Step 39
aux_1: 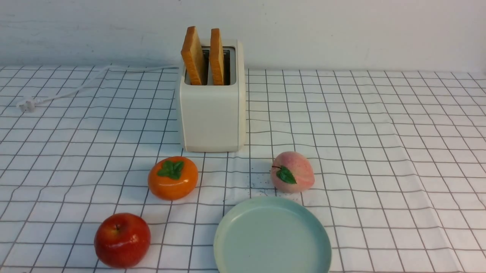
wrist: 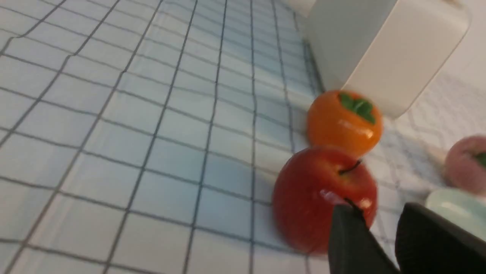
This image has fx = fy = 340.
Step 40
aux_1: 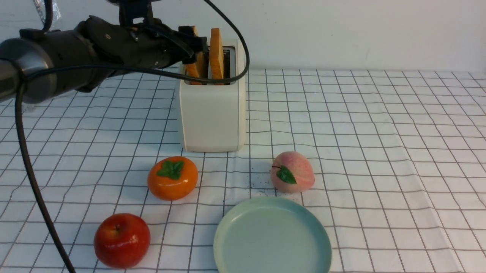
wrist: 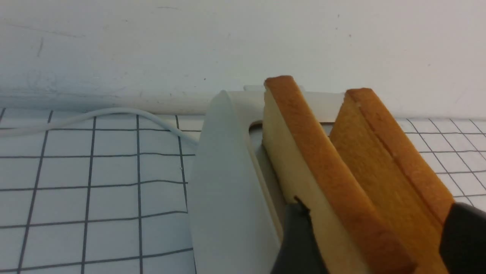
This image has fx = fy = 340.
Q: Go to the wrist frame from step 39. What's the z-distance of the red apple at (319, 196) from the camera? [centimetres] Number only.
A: 23.3
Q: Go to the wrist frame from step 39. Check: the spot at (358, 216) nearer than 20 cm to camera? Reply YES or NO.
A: YES
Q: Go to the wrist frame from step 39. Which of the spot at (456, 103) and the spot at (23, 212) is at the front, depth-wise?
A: spot at (23, 212)
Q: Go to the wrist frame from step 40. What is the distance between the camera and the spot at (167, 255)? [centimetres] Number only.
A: 31.1
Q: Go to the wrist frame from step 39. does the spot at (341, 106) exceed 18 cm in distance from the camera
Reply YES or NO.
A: YES
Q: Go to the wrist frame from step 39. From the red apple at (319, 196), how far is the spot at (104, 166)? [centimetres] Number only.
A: 15.8
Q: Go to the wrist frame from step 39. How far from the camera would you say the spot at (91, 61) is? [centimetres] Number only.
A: 34.2
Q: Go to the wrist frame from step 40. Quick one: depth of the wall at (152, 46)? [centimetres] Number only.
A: 38.9
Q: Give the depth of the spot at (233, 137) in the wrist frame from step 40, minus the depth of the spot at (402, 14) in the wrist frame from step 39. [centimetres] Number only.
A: -17.6
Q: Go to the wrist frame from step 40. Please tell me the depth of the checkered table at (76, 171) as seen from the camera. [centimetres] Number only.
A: 35.5
